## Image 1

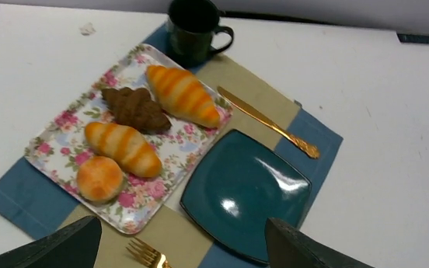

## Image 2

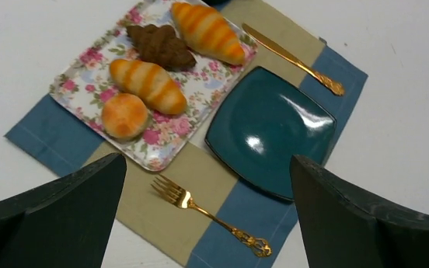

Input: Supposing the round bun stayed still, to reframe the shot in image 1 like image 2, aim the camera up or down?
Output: Down
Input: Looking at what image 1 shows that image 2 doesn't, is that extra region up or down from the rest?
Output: Up
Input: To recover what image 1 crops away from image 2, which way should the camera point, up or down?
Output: Down
